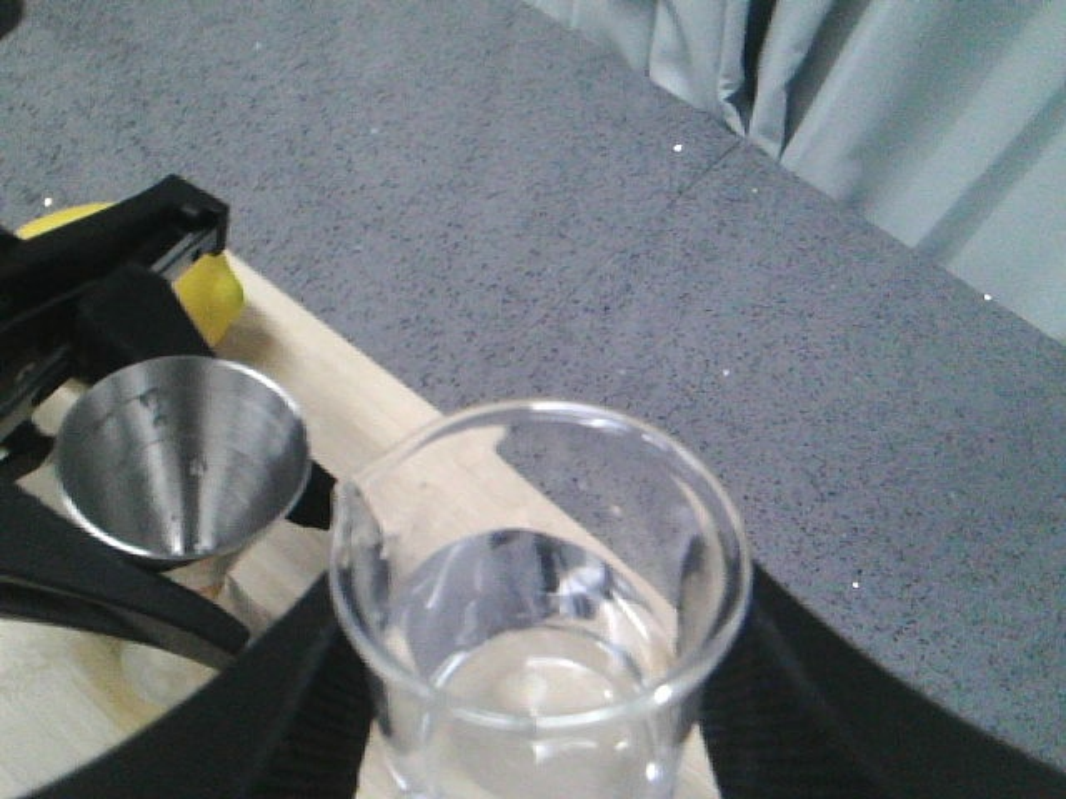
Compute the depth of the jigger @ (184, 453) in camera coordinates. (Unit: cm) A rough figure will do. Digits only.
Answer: 18
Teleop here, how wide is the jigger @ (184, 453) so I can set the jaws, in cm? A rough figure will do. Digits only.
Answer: 4
